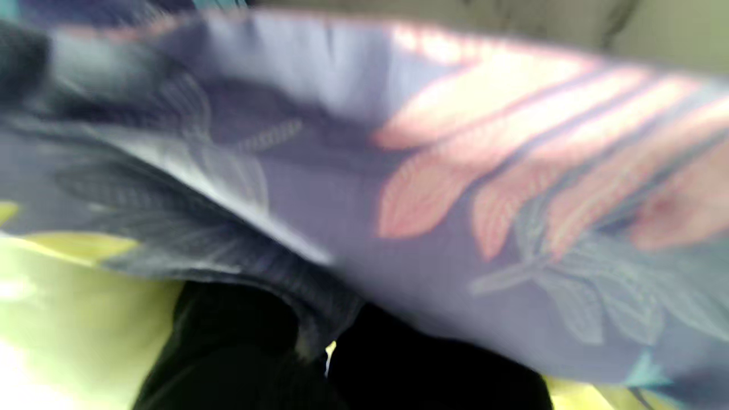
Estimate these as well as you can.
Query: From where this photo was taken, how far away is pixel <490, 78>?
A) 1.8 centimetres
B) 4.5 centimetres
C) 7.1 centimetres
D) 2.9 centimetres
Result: C)
